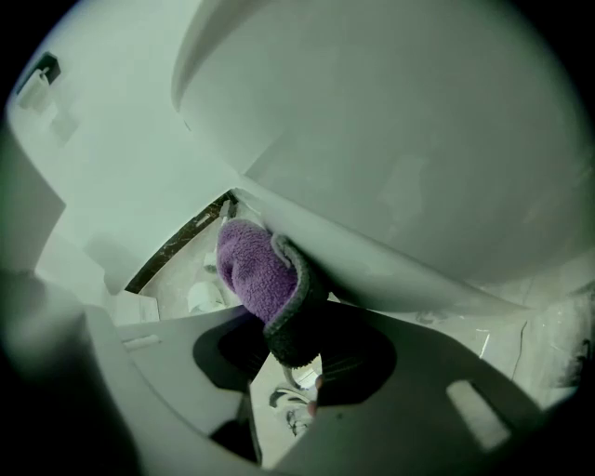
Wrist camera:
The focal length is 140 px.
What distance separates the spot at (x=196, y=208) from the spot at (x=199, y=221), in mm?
~77 mm
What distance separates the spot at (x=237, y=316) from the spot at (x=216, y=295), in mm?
~480 mm
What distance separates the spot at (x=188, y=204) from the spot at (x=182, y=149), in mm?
~271 mm
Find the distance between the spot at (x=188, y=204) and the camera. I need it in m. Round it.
~0.60 m
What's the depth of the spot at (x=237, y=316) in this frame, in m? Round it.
~0.06 m
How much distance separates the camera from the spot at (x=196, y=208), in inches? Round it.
~25 in
